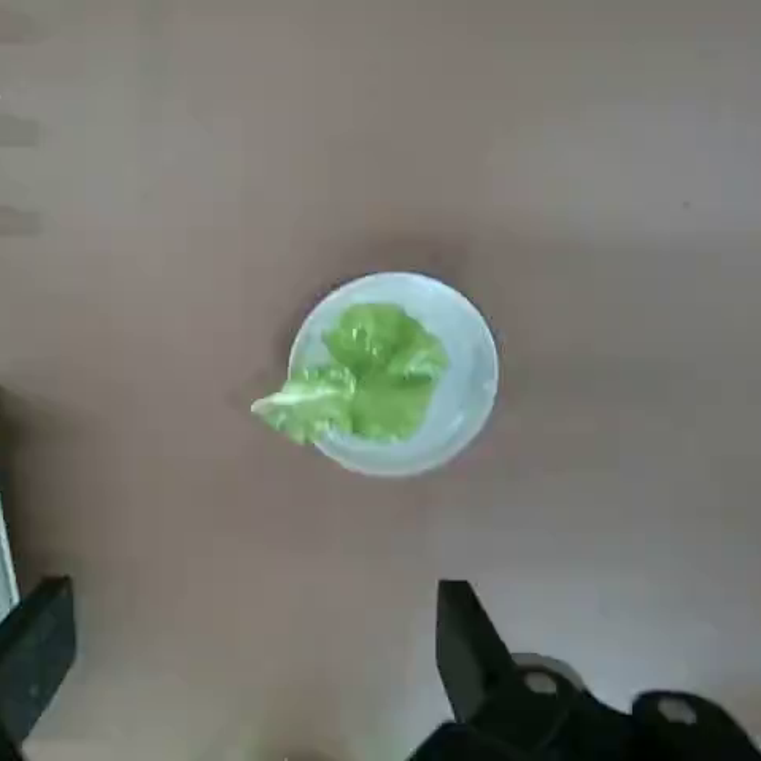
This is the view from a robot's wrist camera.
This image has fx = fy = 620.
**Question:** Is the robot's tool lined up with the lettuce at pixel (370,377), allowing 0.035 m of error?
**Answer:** No

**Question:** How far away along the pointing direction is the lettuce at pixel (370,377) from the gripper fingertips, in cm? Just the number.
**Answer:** 39.7

